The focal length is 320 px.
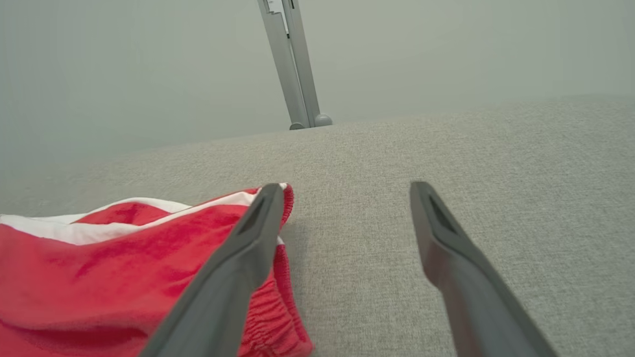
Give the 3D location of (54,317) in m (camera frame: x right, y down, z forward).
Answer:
(-0.150, 0.080, 0.187)

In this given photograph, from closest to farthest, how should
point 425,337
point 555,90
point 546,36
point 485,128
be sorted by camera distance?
point 425,337 → point 485,128 → point 546,36 → point 555,90

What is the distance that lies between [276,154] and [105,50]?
562mm

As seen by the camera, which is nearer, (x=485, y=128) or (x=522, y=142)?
(x=522, y=142)

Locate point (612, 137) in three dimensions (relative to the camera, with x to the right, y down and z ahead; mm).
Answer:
(270, -37, 270)

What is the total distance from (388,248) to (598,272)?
12.0 centimetres

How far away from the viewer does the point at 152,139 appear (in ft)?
2.574

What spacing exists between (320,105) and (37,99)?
2.156ft

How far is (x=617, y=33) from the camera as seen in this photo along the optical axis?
0.561 meters

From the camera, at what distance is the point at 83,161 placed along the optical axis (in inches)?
17.58

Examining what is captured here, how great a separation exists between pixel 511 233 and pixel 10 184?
0.583 meters

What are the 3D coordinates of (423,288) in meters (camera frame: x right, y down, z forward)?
(0.062, 0.064, 0.185)

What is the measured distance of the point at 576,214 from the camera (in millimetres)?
207

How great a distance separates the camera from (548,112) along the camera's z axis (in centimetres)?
33.3

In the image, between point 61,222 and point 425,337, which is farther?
point 61,222

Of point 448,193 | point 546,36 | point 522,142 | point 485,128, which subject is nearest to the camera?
point 448,193

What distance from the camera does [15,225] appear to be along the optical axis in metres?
0.265

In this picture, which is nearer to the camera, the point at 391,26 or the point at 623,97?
the point at 623,97

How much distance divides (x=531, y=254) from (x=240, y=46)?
24.41 inches

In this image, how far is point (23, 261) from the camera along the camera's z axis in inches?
9.21

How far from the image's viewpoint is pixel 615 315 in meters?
0.151

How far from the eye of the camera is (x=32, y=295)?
20.9 cm

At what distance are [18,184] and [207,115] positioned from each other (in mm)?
375
